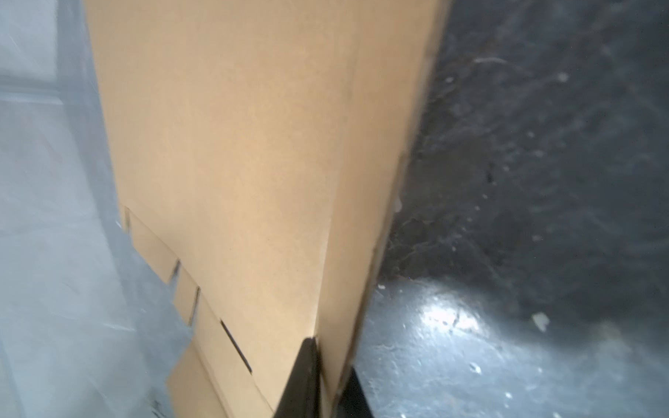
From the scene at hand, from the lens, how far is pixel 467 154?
9.1cm

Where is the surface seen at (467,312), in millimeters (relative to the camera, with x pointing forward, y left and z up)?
(102, -53, -39)

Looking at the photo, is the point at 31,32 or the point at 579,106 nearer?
the point at 579,106

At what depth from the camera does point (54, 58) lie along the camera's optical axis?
1.549ft

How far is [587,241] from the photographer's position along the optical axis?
0.254 ft

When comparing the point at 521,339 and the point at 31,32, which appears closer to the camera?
the point at 521,339

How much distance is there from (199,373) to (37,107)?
683 mm

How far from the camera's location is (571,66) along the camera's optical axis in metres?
0.07

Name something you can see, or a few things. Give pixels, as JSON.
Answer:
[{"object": "sheet", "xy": [234, 159]}]

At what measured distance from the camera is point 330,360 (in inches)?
3.26

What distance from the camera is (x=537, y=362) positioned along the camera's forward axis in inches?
3.61

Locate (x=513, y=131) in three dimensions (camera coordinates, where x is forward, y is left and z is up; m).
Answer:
(0.082, -0.058, 0.023)

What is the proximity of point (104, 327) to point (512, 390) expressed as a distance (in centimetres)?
74.4

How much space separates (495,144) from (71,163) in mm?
803

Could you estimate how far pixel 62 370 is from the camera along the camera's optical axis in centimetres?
47.9

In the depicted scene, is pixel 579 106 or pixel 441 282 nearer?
pixel 579 106

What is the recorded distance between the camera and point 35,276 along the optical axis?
0.48 metres
